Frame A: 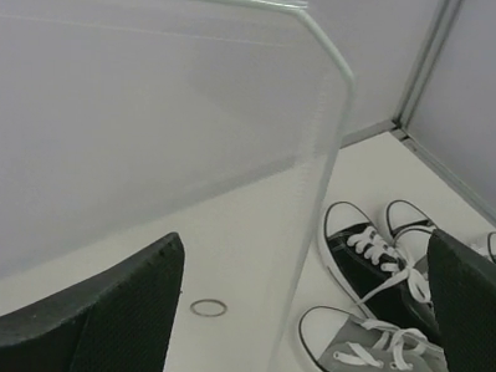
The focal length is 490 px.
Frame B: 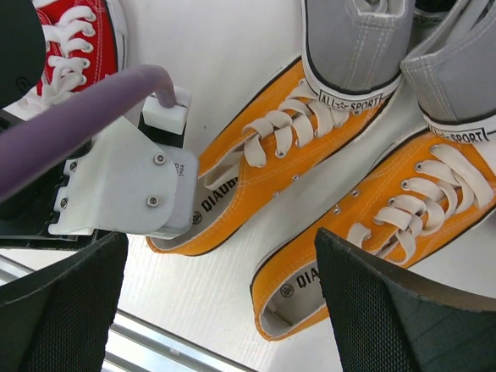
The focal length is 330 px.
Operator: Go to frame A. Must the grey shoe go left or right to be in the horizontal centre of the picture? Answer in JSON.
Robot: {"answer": "left"}
